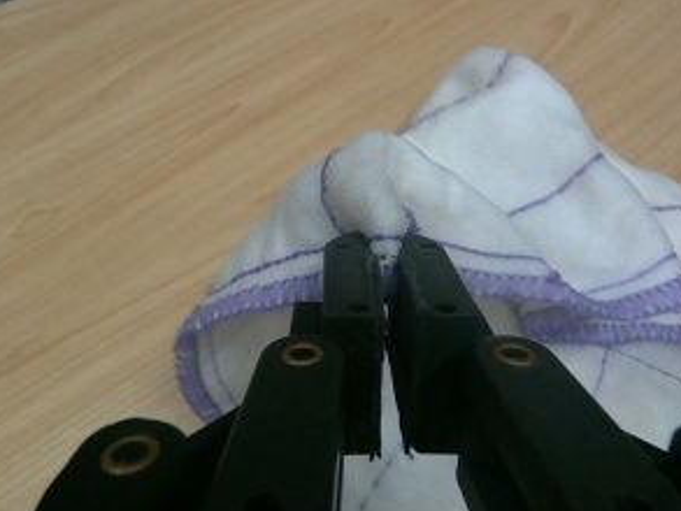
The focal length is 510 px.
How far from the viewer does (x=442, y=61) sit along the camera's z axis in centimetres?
24.8

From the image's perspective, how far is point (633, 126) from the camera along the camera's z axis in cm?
21.5

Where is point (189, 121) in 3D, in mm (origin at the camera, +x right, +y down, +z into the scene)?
(-71, -63, 238)

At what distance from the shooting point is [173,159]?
225mm

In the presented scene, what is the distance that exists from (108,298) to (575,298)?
6.18 inches

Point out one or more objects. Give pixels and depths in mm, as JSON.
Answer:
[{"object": "cloth", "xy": [535, 212], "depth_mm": 131}]

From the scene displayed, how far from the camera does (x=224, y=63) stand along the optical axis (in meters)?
0.261

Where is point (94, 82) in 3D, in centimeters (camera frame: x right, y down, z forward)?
(-12.9, -9.1, 26.1)

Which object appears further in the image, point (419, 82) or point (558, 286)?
point (419, 82)

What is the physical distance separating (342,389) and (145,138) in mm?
204

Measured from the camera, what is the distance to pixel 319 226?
0.433 feet

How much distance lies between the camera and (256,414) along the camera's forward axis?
0.196ft

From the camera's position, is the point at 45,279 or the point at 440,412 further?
the point at 45,279

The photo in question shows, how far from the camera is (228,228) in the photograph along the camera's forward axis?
20.0cm

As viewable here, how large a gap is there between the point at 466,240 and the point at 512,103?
2.49 inches

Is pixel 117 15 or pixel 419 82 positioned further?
pixel 117 15

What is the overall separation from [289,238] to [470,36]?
0.183m

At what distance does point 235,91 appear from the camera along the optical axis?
0.247m
